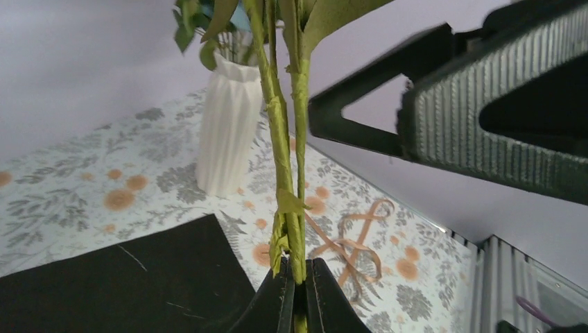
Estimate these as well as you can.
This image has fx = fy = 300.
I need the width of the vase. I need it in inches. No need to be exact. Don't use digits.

three inches

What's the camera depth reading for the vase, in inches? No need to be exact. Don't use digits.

fifteen inches

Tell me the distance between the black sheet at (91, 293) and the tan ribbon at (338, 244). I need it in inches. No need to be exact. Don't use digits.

fourteen inches

